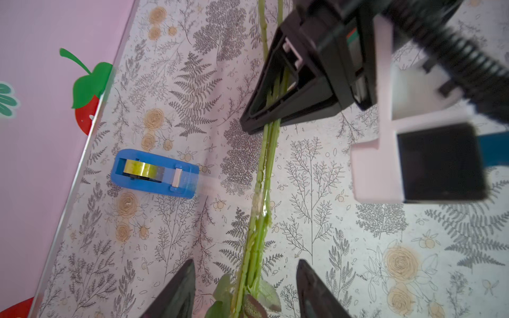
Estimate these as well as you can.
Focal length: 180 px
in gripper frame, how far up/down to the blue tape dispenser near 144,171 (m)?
0.030 m down

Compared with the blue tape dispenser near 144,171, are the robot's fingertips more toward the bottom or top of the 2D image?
bottom

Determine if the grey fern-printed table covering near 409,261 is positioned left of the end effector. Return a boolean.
false

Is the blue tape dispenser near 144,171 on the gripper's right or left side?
left

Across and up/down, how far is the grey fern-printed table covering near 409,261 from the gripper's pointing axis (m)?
0.202 m to the right / 0.113 m down

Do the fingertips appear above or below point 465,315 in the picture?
above

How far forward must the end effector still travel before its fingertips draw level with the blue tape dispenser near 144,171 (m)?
0.152 m

